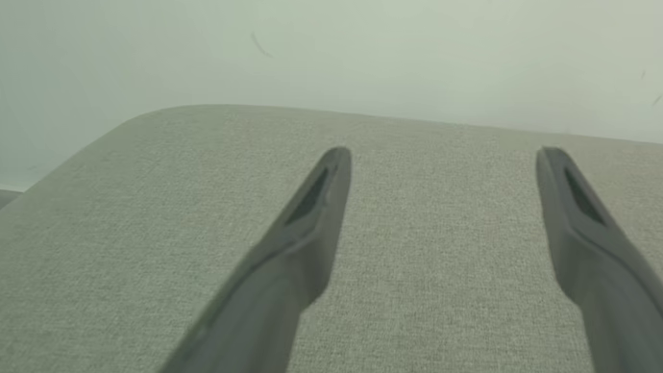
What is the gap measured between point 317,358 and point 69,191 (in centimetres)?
25.5

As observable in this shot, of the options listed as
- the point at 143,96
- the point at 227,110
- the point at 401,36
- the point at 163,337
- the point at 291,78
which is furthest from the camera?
the point at 143,96

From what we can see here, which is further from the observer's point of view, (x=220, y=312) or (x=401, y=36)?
(x=401, y=36)

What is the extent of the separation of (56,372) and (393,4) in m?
0.49

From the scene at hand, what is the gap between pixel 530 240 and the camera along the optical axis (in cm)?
30.6

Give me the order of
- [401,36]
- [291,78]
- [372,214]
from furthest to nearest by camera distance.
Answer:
[291,78] → [401,36] → [372,214]

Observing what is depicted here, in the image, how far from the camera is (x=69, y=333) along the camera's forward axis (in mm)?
285

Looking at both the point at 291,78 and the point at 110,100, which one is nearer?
the point at 291,78

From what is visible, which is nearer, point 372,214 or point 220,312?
point 220,312

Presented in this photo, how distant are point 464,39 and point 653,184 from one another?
1.034 ft

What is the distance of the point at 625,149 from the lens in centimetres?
42.7

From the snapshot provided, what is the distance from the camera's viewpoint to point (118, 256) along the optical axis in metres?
0.33

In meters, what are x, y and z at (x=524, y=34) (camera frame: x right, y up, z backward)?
(0.249, 0.198, -0.563)

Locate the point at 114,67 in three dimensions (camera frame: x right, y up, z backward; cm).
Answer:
(-30.4, 17.1, -71.7)

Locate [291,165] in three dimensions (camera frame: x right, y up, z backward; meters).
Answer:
(-0.031, 0.017, -0.398)

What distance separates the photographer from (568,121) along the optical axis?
0.61m

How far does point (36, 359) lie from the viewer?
0.28 metres

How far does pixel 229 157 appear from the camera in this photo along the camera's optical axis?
1.381 ft

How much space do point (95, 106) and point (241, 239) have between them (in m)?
0.54

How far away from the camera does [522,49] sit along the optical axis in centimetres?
57.5

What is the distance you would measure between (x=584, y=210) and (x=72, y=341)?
0.28m

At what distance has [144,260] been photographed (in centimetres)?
32.3
